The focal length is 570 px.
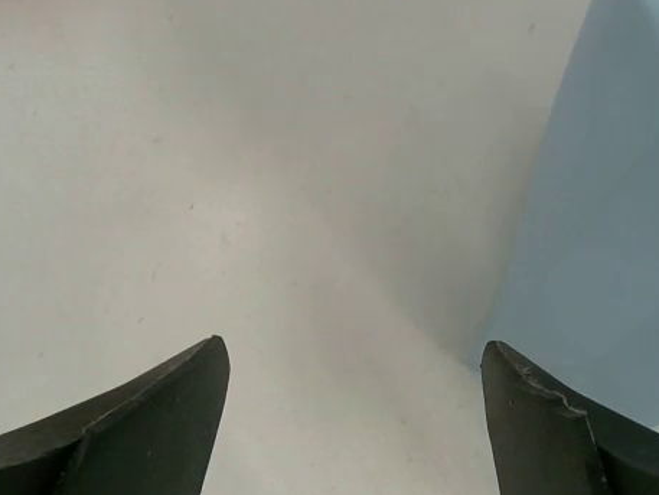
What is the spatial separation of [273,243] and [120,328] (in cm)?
11.7

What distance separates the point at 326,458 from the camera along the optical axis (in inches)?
13.47

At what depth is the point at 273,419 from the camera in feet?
1.163

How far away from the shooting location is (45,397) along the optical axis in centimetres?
36.7

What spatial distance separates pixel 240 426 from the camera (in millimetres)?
353

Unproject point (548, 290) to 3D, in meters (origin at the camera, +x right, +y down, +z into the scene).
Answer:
(0.101, 0.020, 0.252)

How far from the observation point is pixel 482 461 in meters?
0.337

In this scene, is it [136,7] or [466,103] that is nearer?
[466,103]

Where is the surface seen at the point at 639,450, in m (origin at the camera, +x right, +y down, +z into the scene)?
(0.044, 0.029, 0.074)

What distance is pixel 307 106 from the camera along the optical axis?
464 mm

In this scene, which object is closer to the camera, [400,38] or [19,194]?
[19,194]

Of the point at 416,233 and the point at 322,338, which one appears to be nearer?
the point at 322,338

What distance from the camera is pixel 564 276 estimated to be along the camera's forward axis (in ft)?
0.774

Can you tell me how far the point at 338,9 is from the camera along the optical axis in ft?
1.676

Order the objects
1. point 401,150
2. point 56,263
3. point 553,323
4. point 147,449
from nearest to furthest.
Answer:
1. point 147,449
2. point 553,323
3. point 56,263
4. point 401,150

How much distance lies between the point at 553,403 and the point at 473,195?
34.2 centimetres

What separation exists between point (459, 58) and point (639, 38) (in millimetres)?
346

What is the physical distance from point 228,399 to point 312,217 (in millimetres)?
142

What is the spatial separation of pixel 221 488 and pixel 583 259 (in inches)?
9.81

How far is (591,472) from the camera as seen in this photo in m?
0.072

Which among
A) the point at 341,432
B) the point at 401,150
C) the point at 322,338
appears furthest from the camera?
the point at 401,150

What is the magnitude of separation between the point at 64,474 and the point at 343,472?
0.289m

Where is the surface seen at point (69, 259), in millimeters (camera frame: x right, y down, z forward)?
(-181, 9, 410)
